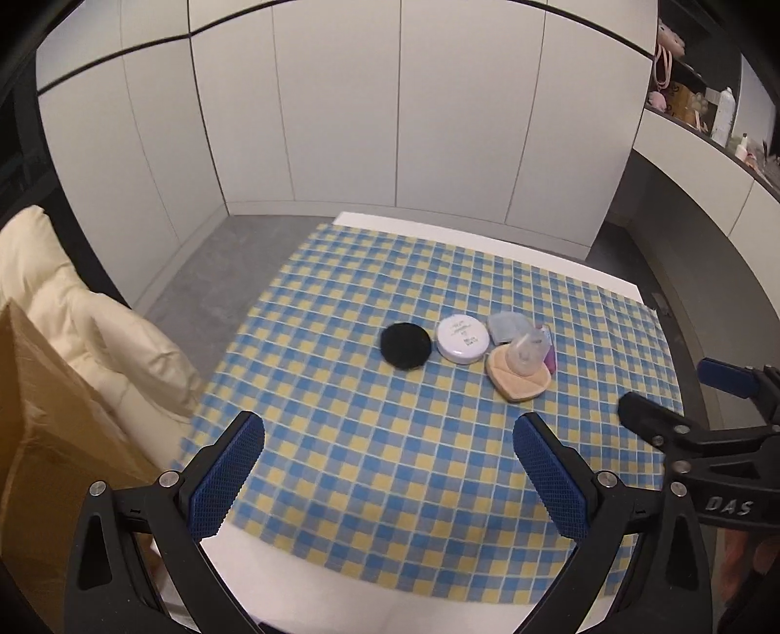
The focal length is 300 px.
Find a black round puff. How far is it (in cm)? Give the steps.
Position in the image: (406, 345)
Opposite edges: (379, 346), (432, 346)
Apparent span = 432 - 379 = 53 px
Actual span ~ 5.3 cm
Depth = focal length * actual span / apparent span = 300 * 5.3 / 53 = 30.0 cm
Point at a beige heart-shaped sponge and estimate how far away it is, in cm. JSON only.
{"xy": [517, 383], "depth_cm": 26.7}
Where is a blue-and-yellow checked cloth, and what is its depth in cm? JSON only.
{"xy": [371, 439], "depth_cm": 25.0}
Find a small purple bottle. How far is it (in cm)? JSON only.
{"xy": [550, 359], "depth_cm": 28.6}
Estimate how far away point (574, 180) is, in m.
0.892
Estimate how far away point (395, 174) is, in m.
1.077
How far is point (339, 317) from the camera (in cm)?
33.6
